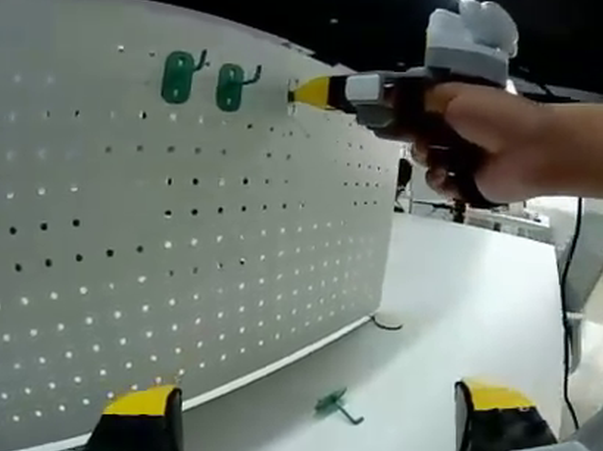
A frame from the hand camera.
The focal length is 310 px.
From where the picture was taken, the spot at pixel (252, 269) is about 31.3 centimeters away.
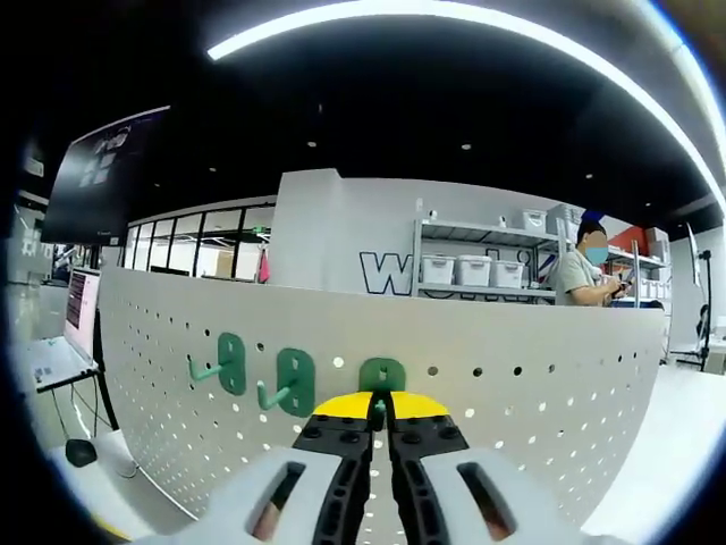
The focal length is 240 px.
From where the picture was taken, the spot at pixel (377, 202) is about 273.4 centimeters away.
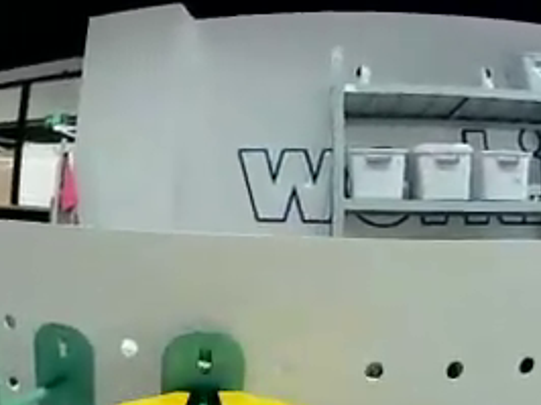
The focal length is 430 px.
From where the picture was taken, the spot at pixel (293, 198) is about 261.8 centimeters away.
